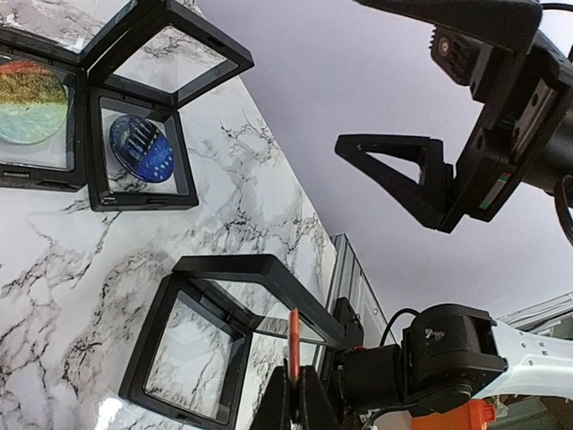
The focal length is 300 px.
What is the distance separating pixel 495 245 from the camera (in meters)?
0.389

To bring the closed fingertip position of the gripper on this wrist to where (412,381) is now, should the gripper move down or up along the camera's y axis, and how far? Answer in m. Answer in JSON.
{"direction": "down", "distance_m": 0.074}

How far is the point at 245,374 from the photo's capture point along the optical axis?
0.531ft

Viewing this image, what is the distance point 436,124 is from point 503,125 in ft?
0.773

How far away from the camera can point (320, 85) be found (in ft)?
1.124

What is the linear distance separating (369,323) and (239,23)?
44.4cm

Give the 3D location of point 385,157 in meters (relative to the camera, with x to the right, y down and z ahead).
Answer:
(0.119, -0.081, 0.368)

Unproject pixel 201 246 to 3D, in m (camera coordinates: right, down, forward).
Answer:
(-0.057, 0.016, 0.183)

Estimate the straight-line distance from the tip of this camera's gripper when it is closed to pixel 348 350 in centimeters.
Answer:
20.9

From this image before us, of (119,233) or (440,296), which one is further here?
(440,296)

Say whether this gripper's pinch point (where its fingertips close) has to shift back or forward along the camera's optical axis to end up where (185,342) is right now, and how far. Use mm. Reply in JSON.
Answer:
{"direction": "forward", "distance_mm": 53}

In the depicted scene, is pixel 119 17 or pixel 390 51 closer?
pixel 119 17

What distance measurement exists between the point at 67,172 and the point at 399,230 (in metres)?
0.403

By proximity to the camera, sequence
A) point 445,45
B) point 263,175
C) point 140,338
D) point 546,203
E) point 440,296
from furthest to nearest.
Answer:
1. point 440,296
2. point 546,203
3. point 263,175
4. point 445,45
5. point 140,338

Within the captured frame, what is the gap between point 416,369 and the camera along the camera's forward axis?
202 mm

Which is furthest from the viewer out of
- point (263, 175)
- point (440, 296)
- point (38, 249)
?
point (440, 296)

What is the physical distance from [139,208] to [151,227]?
0.54 inches

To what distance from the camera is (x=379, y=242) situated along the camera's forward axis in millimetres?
436

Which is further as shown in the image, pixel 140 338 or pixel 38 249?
pixel 140 338

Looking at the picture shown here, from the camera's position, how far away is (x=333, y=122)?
0.363m

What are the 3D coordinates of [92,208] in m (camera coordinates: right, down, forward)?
(-0.094, -0.006, 0.121)

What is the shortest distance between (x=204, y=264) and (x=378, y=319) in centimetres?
40.2

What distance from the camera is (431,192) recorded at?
168 millimetres

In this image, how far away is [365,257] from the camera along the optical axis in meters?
0.457

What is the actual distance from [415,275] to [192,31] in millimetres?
451

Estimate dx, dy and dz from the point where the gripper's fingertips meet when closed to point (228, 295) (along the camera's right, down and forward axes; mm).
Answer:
(-33, -16, 52)

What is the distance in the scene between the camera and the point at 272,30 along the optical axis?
1.047ft
